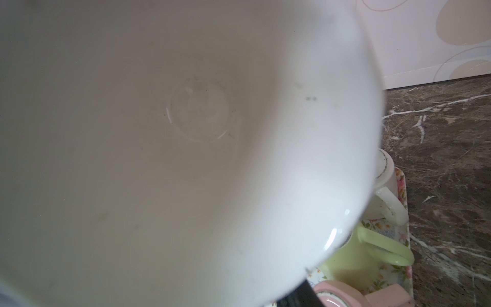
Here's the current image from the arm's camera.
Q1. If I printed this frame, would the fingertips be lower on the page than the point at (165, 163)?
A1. yes

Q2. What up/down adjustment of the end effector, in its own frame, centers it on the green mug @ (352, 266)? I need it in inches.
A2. down 4.2

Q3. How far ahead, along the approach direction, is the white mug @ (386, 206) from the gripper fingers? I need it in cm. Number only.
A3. 10.9

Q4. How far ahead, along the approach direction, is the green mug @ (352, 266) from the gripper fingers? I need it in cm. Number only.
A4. 5.8

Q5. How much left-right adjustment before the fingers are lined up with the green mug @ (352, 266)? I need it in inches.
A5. right 4.7

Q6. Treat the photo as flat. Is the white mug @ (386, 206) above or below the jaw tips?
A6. above

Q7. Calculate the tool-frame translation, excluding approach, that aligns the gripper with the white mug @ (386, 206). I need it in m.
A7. right 0.182, down 0.069

